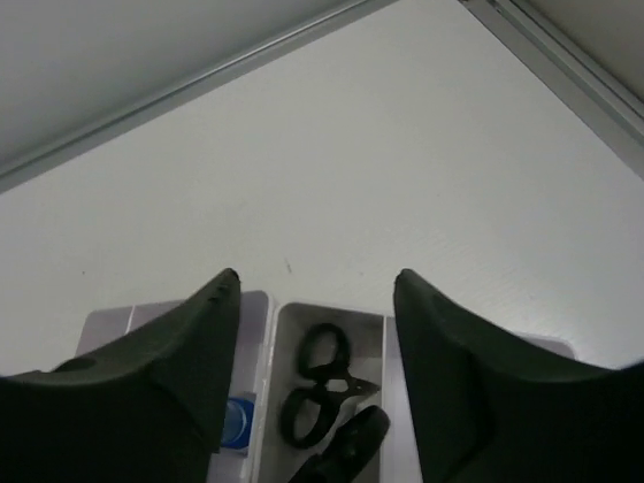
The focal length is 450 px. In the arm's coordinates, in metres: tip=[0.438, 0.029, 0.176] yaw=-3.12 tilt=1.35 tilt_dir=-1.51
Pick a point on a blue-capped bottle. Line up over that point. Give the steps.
Blue-capped bottle: at (239, 420)
Where the gripper would land: (352, 340)
Gap right in the image: about -0.051 m
Gap up in the image: about -0.036 m
Image right, in the arm's axes = (cos(yaw), sin(yaw)) = (cos(-3.12), sin(-3.12)) = (-1.000, -0.022)
Image up, in the arm's axes = (-sin(yaw), cos(yaw)) = (0.022, -1.000)
Move = gap right * image right + gap up * image up = -0.051 * (-1.000, -0.022) + (-0.036) * (0.022, -1.000) = (0.050, 0.037) m
Goal = tip + move = (0.438, 0.029) + (0.050, 0.037) = (0.488, 0.066) m
Distance to move = sqrt(0.050^2 + 0.037^2) = 0.062 m
Lined up to begin with (within 0.02 m)? 0.062 >= 0.02, so no
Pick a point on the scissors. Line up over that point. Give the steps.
Scissors: at (320, 385)
Where the gripper would land: (352, 340)
Gap right in the image: about -0.015 m
Gap up in the image: about -0.021 m
Image right, in the arm's axes = (cos(yaw), sin(yaw)) = (cos(-3.12), sin(-3.12)) = (-1.000, -0.022)
Image up, in the arm's axes = (-sin(yaw), cos(yaw)) = (0.022, -1.000)
Move = gap right * image right + gap up * image up = -0.015 * (-1.000, -0.022) + (-0.021) * (0.022, -1.000) = (0.015, 0.021) m
Goal = tip + move = (0.438, 0.029) + (0.015, 0.021) = (0.453, 0.050) m
Distance to move = sqrt(0.015^2 + 0.021^2) = 0.026 m
Lined up to begin with (within 0.02 m)? 0.026 >= 0.02, so no
